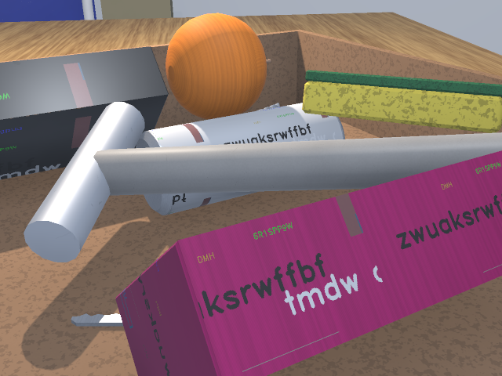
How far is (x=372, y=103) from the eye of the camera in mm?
304

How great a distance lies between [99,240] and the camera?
32.3 cm

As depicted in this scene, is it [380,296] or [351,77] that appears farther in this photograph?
[351,77]

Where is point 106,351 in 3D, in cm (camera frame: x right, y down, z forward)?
(-6.1, 6.9, 23.7)

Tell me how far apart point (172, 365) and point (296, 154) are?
0.441ft

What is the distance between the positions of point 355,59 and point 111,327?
1.070 feet

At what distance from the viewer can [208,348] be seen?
135 millimetres

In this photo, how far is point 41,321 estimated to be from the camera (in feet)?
0.840

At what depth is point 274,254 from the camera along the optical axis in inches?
5.85

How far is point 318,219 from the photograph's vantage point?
15.7cm

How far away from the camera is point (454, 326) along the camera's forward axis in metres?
0.249

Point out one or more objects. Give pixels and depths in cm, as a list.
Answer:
- hammer (222,171): 27.9 cm

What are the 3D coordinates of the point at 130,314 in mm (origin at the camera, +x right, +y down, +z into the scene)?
(-44, 46, 204)

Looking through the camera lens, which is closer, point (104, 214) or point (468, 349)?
point (468, 349)

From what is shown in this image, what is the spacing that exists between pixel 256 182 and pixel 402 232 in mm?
121

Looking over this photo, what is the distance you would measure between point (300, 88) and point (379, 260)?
1.387ft

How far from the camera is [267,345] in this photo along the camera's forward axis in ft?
0.459

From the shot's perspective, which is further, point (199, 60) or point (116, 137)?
point (199, 60)
